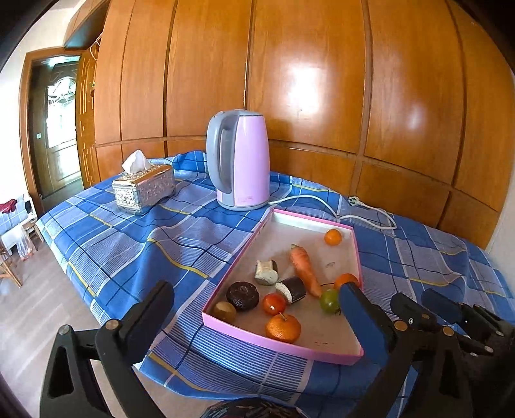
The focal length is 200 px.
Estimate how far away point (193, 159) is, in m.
0.719
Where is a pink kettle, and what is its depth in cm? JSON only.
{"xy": [240, 160], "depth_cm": 42.5}
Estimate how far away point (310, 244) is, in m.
0.376
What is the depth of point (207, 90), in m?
0.582
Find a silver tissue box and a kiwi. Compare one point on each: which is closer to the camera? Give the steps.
Silver tissue box: at (143, 189), depth ≈ 44.6 cm
Kiwi: at (224, 310), depth ≈ 20.8 cm
Depths: 20.8 < 44.6
Closer to the camera: kiwi
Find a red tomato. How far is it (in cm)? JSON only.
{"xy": [274, 303], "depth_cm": 22.4}
